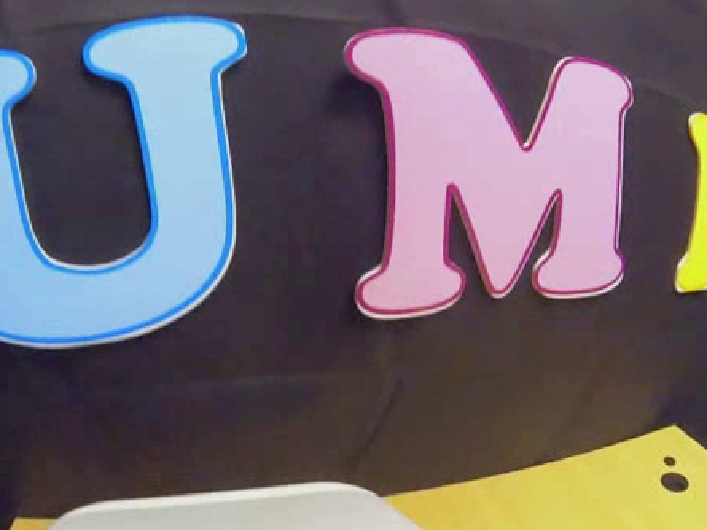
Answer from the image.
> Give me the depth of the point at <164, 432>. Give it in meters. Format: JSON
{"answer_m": 0.480}
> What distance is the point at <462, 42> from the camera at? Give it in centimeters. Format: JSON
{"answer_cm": 45.7}
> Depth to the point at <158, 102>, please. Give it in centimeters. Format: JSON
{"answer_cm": 37.4}
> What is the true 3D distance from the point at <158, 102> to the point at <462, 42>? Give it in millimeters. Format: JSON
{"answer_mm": 299}
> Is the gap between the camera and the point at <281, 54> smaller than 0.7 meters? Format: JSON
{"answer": true}
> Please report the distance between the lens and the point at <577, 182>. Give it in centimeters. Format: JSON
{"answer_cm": 54.3}
